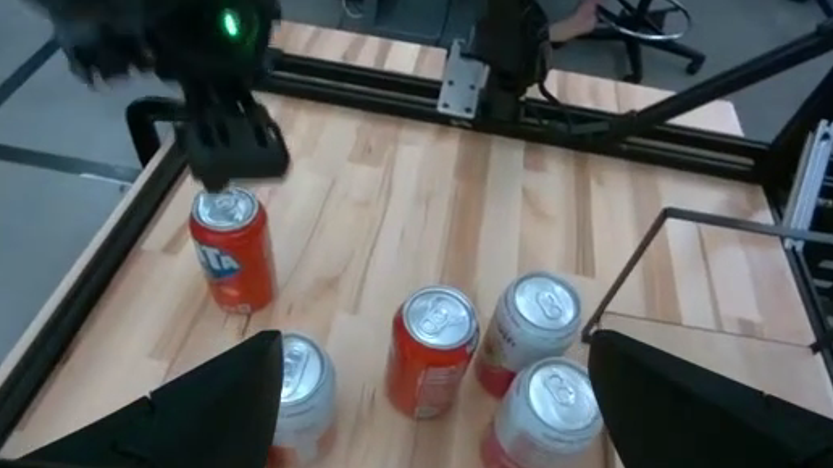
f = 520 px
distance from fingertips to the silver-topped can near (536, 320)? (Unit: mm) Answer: around 302 mm
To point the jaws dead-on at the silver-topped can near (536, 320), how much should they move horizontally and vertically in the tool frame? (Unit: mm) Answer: right by 100 mm, down by 119 mm
